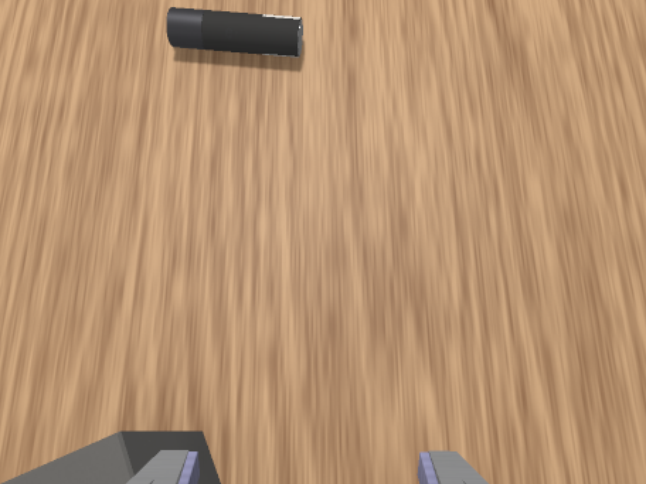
Q: For the spot at pixel (x=240, y=368) and the spot at pixel (x=642, y=71), whose distance to the camera is larger?
A: the spot at pixel (x=642, y=71)
Q: From the camera's point of view, which is nearer: the spot at pixel (x=111, y=447) or the spot at pixel (x=327, y=235)?
A: The spot at pixel (x=111, y=447) is in front.
Q: How far apart are the spot at pixel (x=111, y=447) and the battery at (x=234, y=31) in real space, point to point?
A: ~200 mm
Q: please estimate depth for the battery at (x=234, y=31)
A: Depth: 253 mm.
